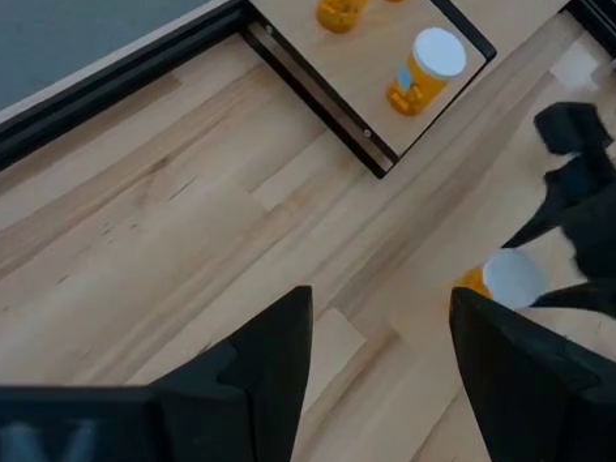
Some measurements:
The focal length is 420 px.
Distance of point [249, 221] from the lens?
A) 36.8 cm B) 102.3 cm C) 61.4 cm D) 170.5 cm
A)
Distance of point [313, 341] from the lens?
A) 35.0 cm B) 16.5 cm
A)
Distance of point [398, 420] from the lens?
A) 34.5 cm B) 18.1 cm
A)
Distance of point [439, 248] from the lens?
A) 154.9 cm B) 40.0 cm C) 62.8 cm D) 98.7 cm
B)
